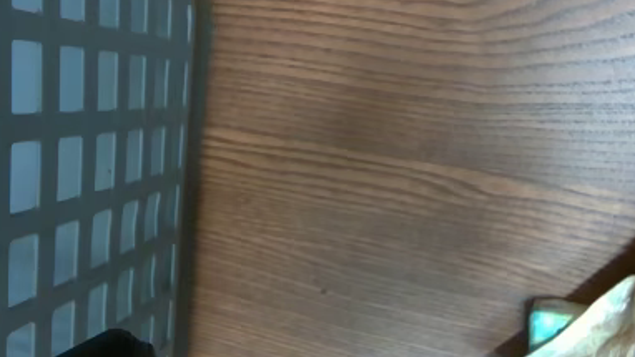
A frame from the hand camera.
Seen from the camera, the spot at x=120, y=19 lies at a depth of 255 mm.
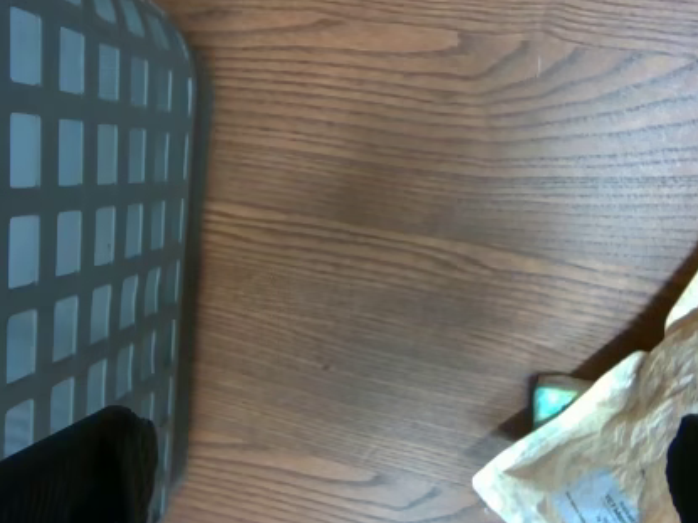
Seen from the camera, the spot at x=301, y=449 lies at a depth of 379 mm.
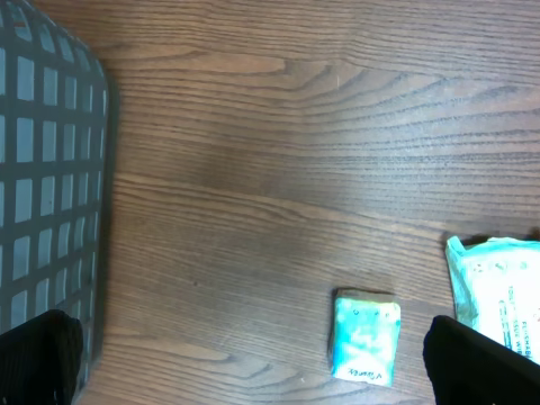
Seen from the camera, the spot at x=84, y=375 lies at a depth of 333 mm.
